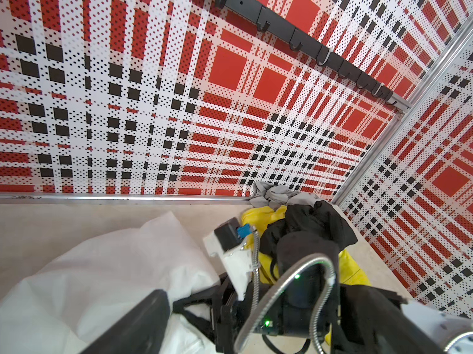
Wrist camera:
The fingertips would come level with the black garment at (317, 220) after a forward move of 35.8 cm.
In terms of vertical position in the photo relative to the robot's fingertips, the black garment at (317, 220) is further up.
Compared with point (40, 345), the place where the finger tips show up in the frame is higher.
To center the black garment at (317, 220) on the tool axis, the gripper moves 14.4 cm to the right and 22.0 cm down.
